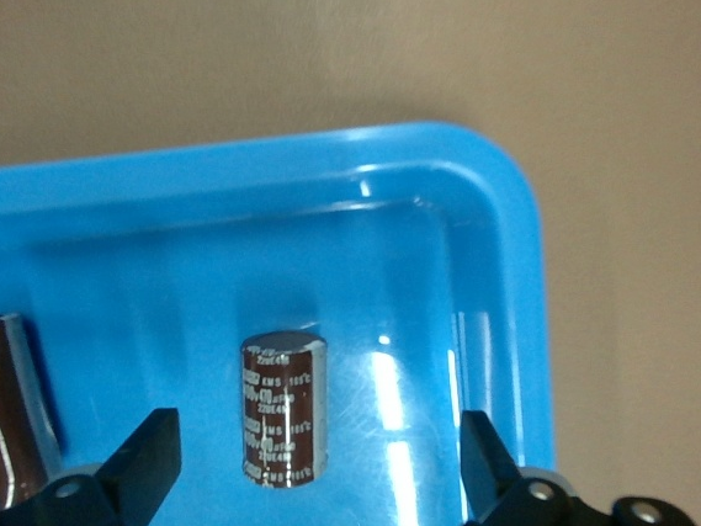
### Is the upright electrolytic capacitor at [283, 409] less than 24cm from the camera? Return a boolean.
True

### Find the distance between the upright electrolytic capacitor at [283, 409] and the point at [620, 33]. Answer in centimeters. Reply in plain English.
Taking depth into account, the upright electrolytic capacitor at [283, 409] and the point at [620, 33] are 18.1cm apart.

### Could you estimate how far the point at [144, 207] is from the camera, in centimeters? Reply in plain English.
From the lens, the point at [144, 207] is about 15.0cm away.

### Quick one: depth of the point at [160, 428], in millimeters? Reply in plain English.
The point at [160, 428] sits 137mm from the camera.

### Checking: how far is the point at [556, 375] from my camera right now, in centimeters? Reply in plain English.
The camera is separated from the point at [556, 375] by 19.1cm.

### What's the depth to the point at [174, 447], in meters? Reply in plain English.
The distance between the lens and the point at [174, 447] is 0.148m.

